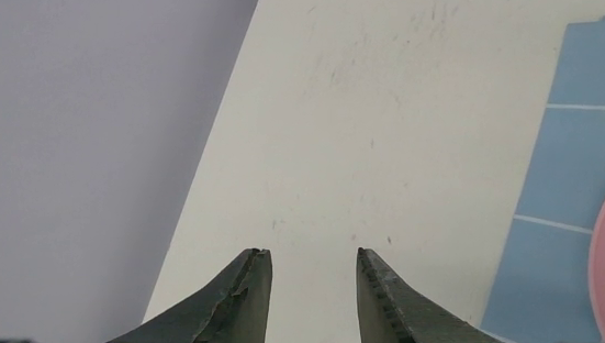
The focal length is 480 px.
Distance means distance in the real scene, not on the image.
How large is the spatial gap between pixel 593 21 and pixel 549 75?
4.6cm

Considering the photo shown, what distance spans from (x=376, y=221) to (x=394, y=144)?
7.0cm

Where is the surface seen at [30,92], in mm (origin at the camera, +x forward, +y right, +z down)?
(523, -293, -84)

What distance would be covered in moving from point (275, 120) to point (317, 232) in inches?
6.20

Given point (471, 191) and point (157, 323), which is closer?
point (157, 323)

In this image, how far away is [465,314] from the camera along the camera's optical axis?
1.076 feet

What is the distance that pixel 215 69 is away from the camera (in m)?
0.684

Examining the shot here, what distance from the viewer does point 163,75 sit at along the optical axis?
2.068 feet

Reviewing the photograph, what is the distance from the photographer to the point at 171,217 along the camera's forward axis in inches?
26.23

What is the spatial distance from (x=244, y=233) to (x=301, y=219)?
0.273 feet

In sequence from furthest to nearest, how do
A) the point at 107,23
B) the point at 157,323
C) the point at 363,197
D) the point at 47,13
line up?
the point at 107,23, the point at 47,13, the point at 363,197, the point at 157,323

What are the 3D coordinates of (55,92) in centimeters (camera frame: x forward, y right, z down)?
(54.2, -27.5, -8.7)

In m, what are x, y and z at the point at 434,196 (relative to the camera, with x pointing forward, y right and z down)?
(0.376, 0.105, 0.020)

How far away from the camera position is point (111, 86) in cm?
58.4

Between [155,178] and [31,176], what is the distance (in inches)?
5.90

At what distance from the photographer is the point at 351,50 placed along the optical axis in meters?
0.497

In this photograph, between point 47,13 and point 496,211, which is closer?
point 496,211

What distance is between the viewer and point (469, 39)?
0.403 m

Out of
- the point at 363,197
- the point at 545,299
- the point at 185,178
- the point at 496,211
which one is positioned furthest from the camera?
the point at 185,178

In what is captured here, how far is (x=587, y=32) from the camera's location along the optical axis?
33.5 cm

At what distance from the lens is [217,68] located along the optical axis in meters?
0.685

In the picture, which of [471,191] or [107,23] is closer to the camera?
[471,191]

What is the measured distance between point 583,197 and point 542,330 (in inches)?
3.53
